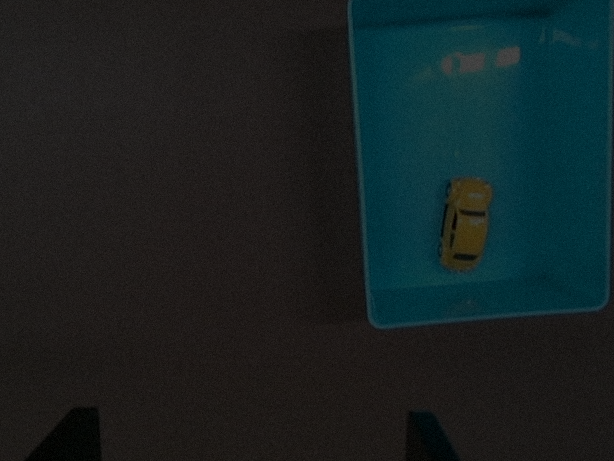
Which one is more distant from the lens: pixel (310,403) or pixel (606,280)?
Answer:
Pixel (310,403).
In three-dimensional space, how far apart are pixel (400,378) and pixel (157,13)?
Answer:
50.7cm.
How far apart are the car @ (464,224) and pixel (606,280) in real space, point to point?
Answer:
14.6cm.
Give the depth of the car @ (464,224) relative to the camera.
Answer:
57.3cm.
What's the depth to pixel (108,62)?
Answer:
57.1cm.
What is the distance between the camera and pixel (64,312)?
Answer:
61.6cm.
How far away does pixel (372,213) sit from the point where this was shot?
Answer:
60.7cm.
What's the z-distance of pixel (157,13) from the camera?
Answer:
56.4cm.
